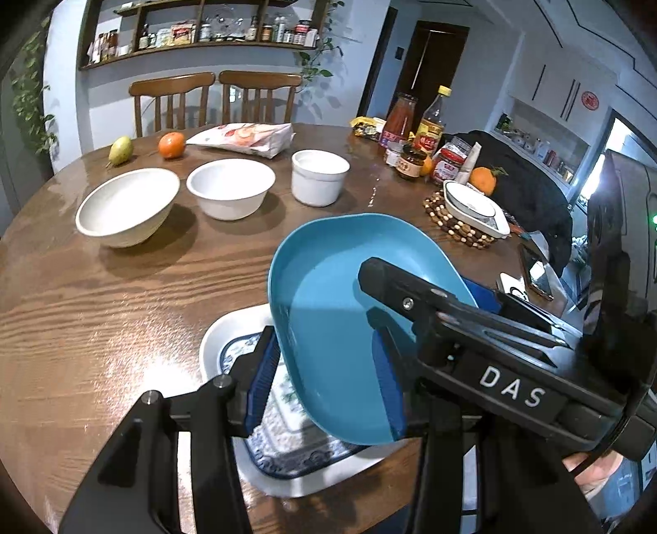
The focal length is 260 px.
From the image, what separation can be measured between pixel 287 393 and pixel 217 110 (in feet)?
4.87

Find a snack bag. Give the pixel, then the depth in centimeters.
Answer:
(246, 136), 42.2 centimeters

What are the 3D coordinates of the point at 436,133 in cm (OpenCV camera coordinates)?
(26.9, -33.5, 53.0)

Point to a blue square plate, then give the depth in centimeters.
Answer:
(329, 312), 14.4 centimeters

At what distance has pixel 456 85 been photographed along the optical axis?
6.964 ft

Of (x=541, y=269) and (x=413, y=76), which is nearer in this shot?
(x=541, y=269)

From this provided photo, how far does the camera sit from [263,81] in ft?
3.27

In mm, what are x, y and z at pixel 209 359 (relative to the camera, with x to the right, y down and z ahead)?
(-87, 67, 163)

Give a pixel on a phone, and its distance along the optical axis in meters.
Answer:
(536, 273), 0.391 meters

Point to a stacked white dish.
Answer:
(474, 205)

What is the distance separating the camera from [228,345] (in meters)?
0.18

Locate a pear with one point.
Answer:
[120, 149]

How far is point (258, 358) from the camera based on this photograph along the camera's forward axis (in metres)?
0.09

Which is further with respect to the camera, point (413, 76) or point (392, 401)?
point (413, 76)

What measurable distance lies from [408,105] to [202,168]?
19.80 inches

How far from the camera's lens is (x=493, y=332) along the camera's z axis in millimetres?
61

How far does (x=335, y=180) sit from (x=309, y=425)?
0.973 feet

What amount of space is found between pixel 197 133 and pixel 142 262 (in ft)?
1.52

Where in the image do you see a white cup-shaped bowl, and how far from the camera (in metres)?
[319,175], 0.321 metres

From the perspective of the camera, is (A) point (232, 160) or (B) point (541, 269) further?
(B) point (541, 269)

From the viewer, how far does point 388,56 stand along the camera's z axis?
243.2cm

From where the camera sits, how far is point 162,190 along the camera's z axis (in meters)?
0.26

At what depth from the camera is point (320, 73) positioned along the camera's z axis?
3.704 ft
